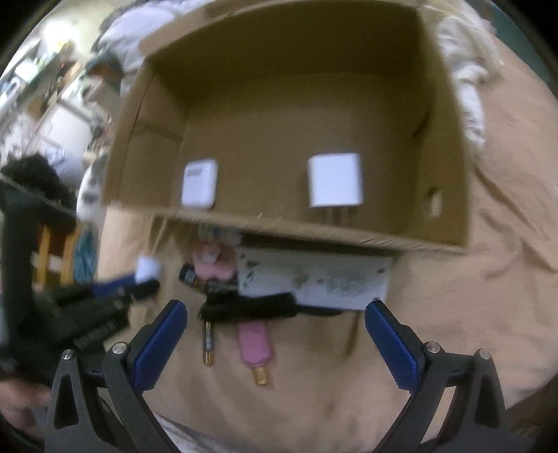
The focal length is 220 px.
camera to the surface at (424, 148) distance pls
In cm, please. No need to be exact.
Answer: roughly 13 centimetres
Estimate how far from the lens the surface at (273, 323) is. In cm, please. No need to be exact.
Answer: roughly 17 centimetres
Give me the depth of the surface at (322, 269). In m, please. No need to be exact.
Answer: roughly 0.15 metres
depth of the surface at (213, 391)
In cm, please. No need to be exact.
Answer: roughly 17 centimetres
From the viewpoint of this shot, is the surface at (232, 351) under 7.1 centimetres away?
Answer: nope
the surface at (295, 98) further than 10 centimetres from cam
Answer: yep
